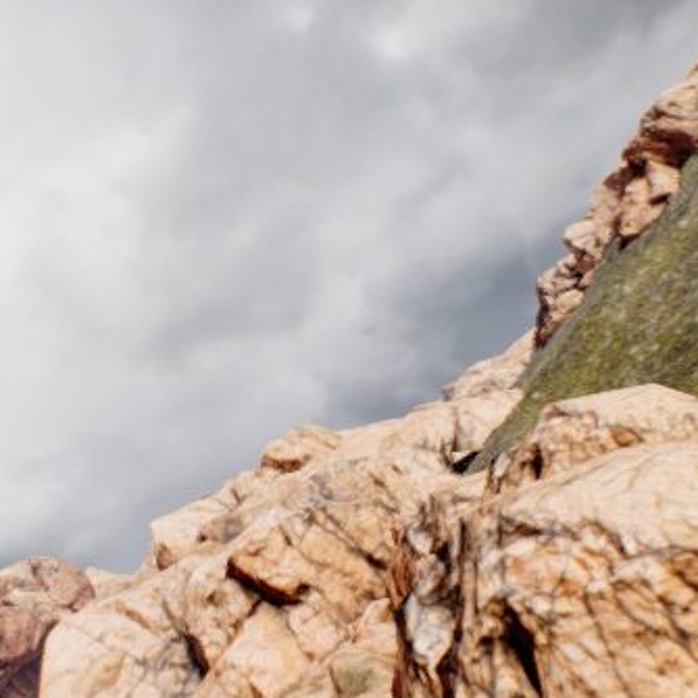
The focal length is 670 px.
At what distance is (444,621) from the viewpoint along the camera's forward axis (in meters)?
20.7

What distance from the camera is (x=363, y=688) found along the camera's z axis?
111 feet

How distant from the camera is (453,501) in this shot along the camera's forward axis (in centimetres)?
4824

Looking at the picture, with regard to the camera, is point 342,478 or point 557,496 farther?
point 342,478

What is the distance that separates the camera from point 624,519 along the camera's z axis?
52.2 ft

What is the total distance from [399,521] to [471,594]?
40629 millimetres

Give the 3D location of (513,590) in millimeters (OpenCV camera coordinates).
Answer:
(3880, 5985, 16755)

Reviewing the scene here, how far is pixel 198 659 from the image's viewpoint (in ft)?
226

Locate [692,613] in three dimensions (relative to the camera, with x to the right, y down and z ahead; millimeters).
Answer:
(6680, 5340, 14142)

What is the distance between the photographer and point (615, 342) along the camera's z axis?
7604cm

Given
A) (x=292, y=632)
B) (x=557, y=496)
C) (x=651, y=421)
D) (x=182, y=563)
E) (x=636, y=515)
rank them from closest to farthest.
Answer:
(x=636, y=515) → (x=557, y=496) → (x=651, y=421) → (x=292, y=632) → (x=182, y=563)

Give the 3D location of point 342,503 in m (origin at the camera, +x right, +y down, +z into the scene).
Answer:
(-1.12, 16.56, 70.23)

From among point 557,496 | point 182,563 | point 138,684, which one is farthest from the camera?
point 182,563

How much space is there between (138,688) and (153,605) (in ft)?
29.2

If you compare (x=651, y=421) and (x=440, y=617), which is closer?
(x=440, y=617)

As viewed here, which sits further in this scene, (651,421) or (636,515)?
(651,421)

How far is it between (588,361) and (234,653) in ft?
159

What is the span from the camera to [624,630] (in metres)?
14.5

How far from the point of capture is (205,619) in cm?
6684

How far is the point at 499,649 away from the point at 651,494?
202 inches

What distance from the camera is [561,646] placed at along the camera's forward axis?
50.4 ft

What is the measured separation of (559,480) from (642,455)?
211cm

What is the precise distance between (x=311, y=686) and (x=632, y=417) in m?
23.5
